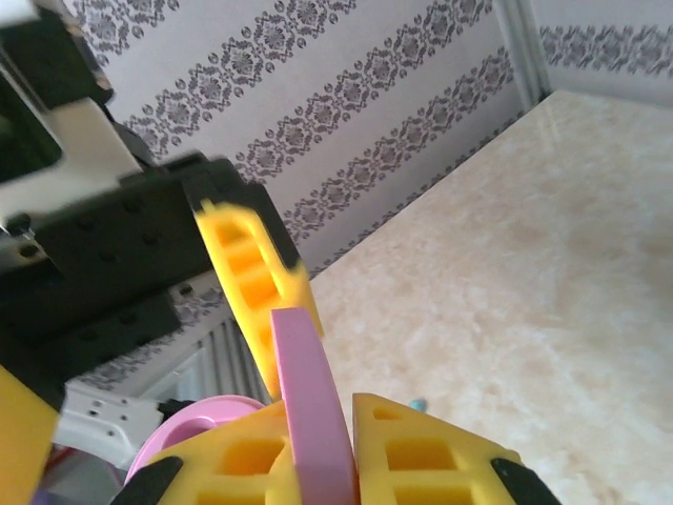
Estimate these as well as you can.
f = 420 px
The estimated depth of the spot at pixel (18, 299) from the camera is 6 inches.
The range from the camera to the spot at pixel (648, 331) is 16 inches.
Out of the spot at pixel (463, 199) and the spot at pixel (510, 386), the one further from the camera is the spot at pixel (463, 199).
The camera's distance to the spot at pixel (541, 381) comes out to 16 inches.
